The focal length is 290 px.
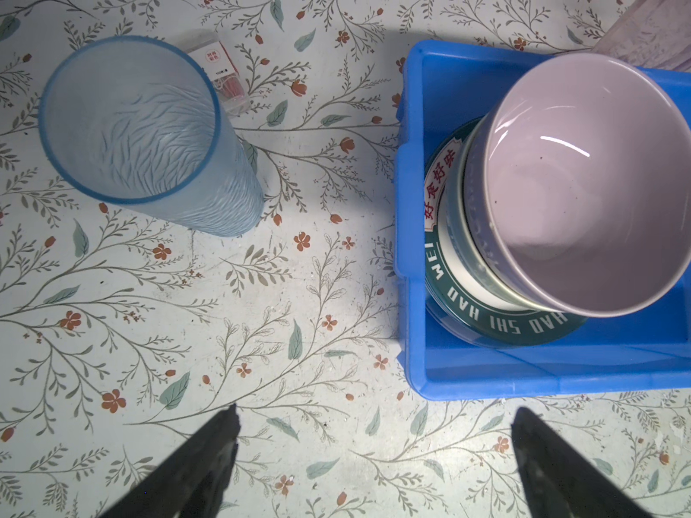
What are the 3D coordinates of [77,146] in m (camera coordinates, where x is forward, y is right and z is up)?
(0.170, -0.141, 0.056)

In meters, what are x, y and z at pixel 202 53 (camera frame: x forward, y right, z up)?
(0.281, -0.129, 0.176)

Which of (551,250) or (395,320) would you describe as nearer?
(551,250)

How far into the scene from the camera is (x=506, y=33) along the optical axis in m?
0.326

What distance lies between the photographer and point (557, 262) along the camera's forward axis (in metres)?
0.209

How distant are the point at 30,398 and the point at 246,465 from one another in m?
0.187

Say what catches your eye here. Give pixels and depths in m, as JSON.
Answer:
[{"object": "green-rimmed plate", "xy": [495, 320], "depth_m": 0.247}, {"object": "blue tumbler", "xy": [137, 121], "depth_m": 0.205}, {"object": "lilac bowl", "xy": [586, 193], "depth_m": 0.211}, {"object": "table", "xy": [271, 292], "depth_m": 0.287}]

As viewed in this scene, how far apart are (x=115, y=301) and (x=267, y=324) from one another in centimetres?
13.5

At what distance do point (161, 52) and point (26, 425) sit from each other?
30.6 centimetres

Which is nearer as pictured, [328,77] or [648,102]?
[648,102]

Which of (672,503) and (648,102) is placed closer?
(648,102)

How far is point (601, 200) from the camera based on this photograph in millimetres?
207

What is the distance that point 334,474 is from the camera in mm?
273

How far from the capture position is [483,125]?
17.7 centimetres

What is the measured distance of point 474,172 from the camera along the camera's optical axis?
173 mm

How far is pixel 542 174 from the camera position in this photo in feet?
0.717

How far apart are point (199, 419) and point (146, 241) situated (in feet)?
0.524

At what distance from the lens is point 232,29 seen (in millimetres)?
312
